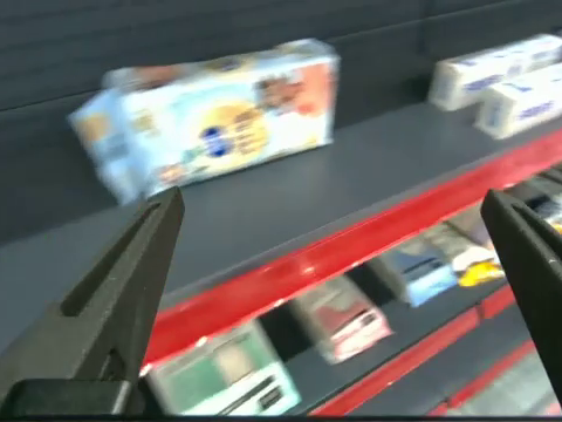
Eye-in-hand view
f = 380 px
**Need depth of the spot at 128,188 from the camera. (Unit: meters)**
0.381

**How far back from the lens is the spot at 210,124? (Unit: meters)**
0.362

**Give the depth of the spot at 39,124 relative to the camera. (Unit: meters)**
0.466

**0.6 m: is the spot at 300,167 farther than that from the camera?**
no

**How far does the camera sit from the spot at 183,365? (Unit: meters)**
0.581

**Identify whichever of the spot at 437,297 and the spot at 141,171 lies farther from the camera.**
spot at 437,297

